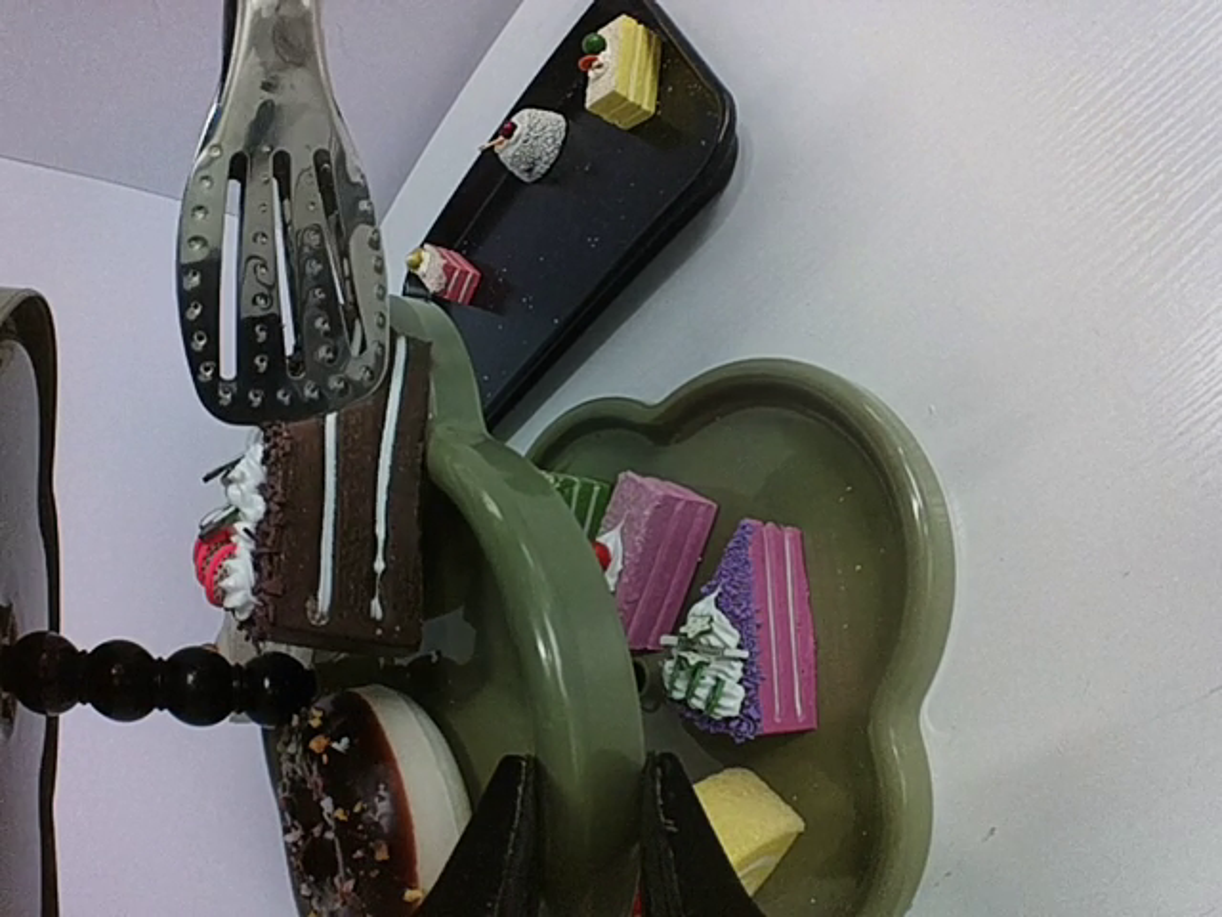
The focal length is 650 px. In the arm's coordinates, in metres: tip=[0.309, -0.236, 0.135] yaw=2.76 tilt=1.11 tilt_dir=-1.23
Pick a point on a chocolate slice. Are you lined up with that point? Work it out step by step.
Chocolate slice: at (335, 497)
Spot straight below the gripper: (946, 697)
Gap right in the picture ~ -0.045 m
Gap up in the picture ~ 0.050 m
Picture right, in the arm's axes = (cos(yaw), sin(yaw)) = (cos(2.76), sin(2.76)) = (-0.928, 0.372)
Picture up, in the arm's axes = (-sin(yaw), cos(yaw)) = (-0.372, -0.928)
Move = gap right * picture right + gap up * picture up = -0.045 * (-0.928, 0.372) + 0.050 * (-0.372, -0.928) = (0.023, -0.063) m
Target = tip + move = (0.309, -0.236) + (0.023, -0.063) = (0.332, -0.299) m
Length of the move = sqrt(0.023**2 + (-0.063)**2) = 0.067 m
Lined up (within 0.02 m)? 0.067 >= 0.02, so no
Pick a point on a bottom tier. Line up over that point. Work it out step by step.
Bottom tier: at (898, 575)
Spot straight below the gripper: (946, 697)
Gap right in the picture ~ -0.012 m
Gap up in the picture ~ 0.040 m
Picture right, in the arm's axes = (cos(yaw), sin(yaw)) = (cos(2.76), sin(2.76)) = (-0.928, 0.372)
Picture up, in the arm's axes = (-sin(yaw), cos(yaw)) = (-0.372, -0.928)
Move = gap right * picture right + gap up * picture up = -0.012 * (-0.928, 0.372) + 0.040 * (-0.372, -0.928) = (-0.004, -0.042) m
Target = tip + move = (0.309, -0.236) + (-0.004, -0.042) = (0.305, -0.278) m
Length of the move = sqrt((-0.004)**2 + (-0.042)**2) = 0.042 m
Lined up already (within 0.02 m)? 0.042 >= 0.02, so no
